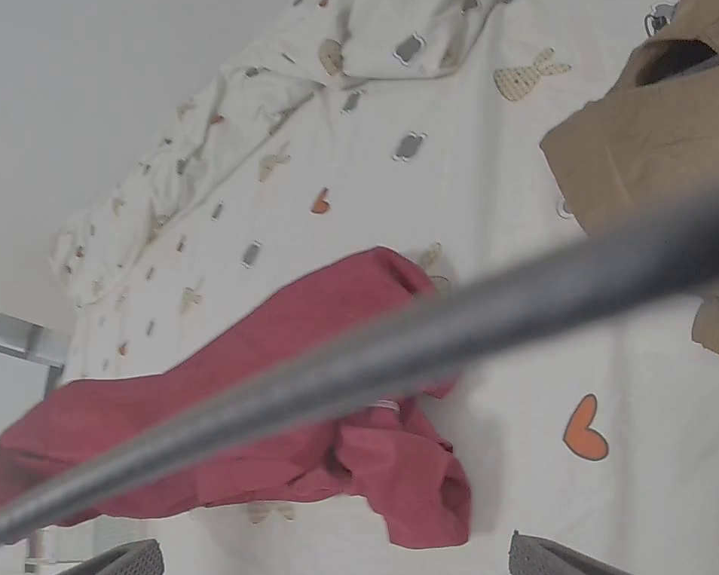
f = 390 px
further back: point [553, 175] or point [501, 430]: point [553, 175]
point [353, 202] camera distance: 492 millimetres
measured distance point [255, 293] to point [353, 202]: 186 millimetres
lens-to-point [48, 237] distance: 1400 millimetres
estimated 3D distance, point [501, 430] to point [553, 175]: 225 millimetres
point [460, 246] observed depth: 364 millimetres
